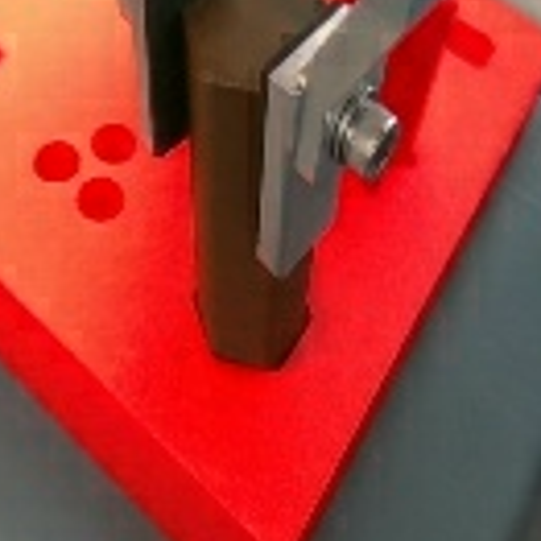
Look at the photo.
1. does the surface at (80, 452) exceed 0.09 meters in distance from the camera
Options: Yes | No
Yes
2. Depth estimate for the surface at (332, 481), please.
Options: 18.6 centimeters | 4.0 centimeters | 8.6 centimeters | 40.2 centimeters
18.6 centimeters
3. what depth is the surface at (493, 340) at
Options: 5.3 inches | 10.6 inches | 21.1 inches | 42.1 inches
10.6 inches
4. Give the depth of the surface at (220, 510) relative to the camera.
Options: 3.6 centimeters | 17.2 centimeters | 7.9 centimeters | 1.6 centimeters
17.2 centimeters
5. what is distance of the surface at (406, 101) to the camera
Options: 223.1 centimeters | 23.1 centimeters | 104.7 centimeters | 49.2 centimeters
23.1 centimeters
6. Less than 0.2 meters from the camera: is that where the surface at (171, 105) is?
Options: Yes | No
Yes
